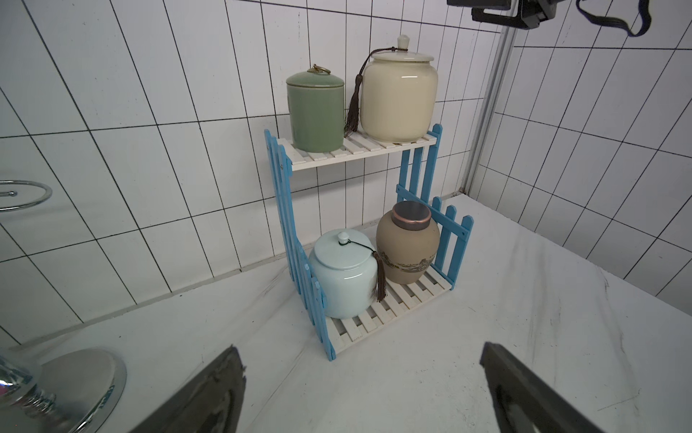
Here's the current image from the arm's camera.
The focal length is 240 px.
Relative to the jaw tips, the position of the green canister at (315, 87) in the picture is higher.
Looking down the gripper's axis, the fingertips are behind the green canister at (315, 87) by 26 cm.
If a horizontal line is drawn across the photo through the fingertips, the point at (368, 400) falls below it.
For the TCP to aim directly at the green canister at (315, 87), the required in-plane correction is 5 cm to the left and 9 cm up.
